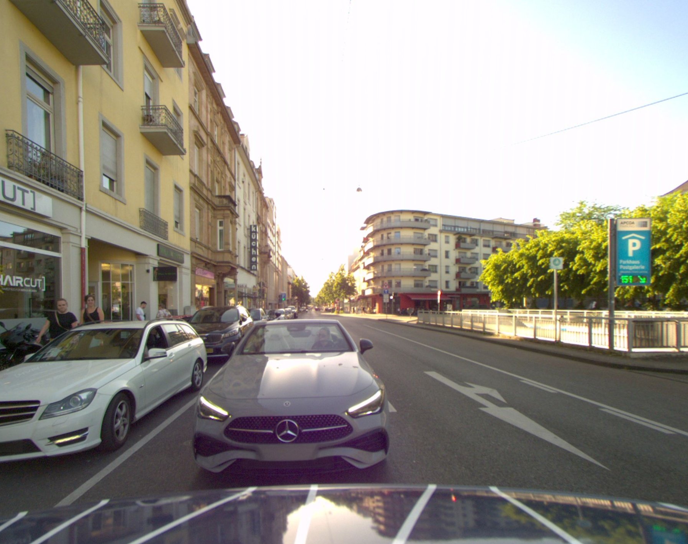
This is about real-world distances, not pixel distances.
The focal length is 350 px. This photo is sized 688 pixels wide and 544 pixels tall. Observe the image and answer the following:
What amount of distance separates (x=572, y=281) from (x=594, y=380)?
905 inches

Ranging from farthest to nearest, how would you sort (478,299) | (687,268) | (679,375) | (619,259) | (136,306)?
(478,299), (687,268), (136,306), (619,259), (679,375)

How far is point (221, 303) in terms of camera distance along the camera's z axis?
24822mm

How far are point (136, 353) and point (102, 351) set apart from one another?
636 mm

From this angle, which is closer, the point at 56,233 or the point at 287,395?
the point at 287,395

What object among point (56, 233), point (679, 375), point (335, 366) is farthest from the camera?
point (56, 233)

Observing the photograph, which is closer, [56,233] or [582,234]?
[56,233]

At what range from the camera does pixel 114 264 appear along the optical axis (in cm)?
1291

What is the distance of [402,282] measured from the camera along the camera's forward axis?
62.4 m

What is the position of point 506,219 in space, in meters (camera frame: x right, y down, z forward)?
(35.14, -11.10, 81.93)

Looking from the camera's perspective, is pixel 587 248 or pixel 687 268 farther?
pixel 587 248

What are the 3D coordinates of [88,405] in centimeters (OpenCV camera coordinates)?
(-267, 138, 328)

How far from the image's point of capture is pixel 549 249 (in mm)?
29895

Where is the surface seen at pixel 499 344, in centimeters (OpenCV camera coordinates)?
(632, 303, 1477)

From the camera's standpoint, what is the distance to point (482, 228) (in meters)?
72.2

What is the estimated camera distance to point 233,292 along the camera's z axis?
2925 cm

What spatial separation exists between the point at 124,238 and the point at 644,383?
15.4m

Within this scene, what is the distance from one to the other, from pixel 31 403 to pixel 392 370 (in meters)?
7.27

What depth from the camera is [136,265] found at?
13.7 meters

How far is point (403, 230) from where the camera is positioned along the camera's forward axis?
63235 millimetres

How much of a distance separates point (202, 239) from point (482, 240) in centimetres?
6240

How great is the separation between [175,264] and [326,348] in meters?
14.0

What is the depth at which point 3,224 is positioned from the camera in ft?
24.1
